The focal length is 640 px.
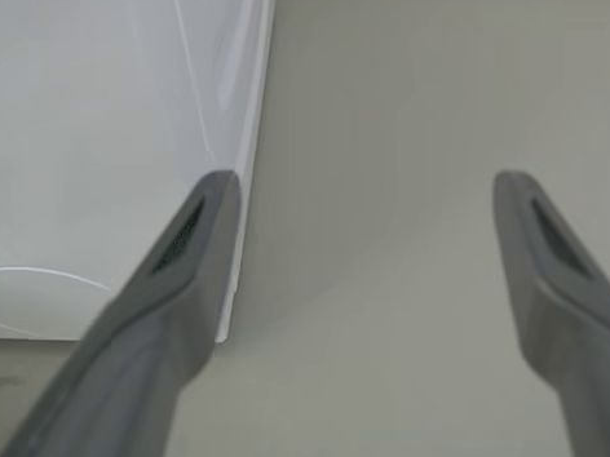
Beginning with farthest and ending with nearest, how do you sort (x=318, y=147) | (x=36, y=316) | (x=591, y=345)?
(x=318, y=147)
(x=36, y=316)
(x=591, y=345)

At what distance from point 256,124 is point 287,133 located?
35 millimetres

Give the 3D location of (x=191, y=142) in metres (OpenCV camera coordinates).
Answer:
(-0.064, -0.049, 0.365)

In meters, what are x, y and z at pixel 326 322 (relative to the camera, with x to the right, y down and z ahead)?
(0.019, 0.077, 0.547)

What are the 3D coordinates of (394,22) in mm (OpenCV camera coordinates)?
(113, -262, 780)

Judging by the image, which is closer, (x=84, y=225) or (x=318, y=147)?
(x=84, y=225)

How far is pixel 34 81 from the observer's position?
0.291 meters

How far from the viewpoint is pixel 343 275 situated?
57.2cm

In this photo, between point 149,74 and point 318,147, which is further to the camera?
point 318,147

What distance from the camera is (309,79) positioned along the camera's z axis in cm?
72.9

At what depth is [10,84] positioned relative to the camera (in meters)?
0.293

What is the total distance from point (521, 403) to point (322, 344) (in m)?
0.162

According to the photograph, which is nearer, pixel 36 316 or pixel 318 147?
pixel 36 316

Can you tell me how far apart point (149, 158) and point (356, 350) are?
26.7 centimetres

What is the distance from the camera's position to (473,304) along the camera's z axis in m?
0.545

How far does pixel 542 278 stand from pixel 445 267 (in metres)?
0.492

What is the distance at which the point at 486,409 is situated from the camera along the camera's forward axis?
0.493 meters

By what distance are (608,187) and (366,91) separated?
10.93 inches

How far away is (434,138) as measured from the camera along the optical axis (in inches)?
25.98

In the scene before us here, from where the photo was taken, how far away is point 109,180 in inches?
13.72

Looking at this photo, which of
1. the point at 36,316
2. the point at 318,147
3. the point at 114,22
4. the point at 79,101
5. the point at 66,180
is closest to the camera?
the point at 114,22

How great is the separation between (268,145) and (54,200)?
0.333 metres

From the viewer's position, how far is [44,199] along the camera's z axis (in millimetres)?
364
